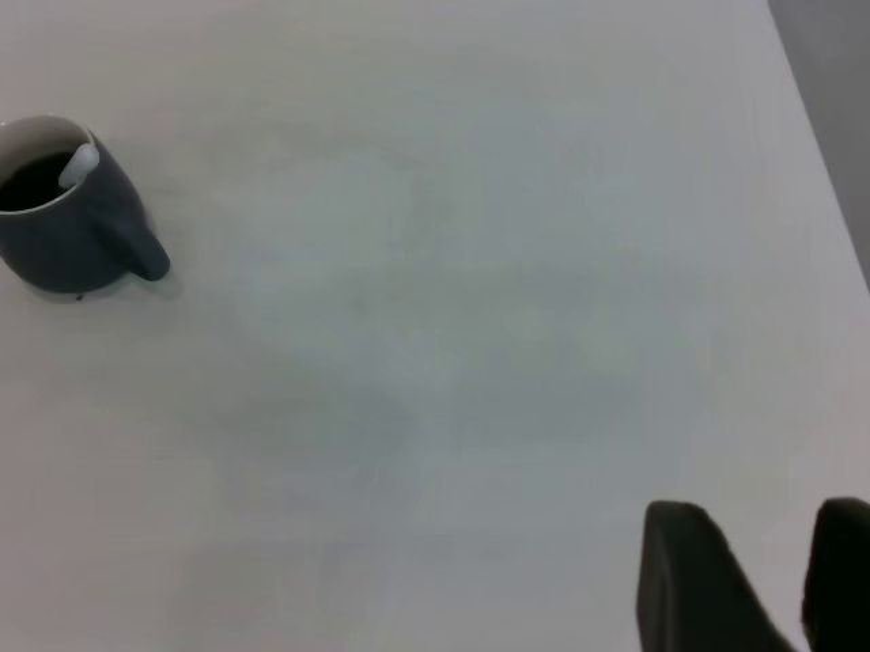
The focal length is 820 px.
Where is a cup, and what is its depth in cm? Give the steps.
Pixel: (61, 245)
Endpoints: (85, 127), (85, 294)
Span in pixels = 294 − 127 = 167 px
True span ≈ 11.2 cm
Depth = focal length × true span ÷ span in pixels = 820 × 11.2 ÷ 167 = 55.0 cm
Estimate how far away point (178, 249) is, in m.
0.567
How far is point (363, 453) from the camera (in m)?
0.495
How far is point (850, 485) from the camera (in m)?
0.486
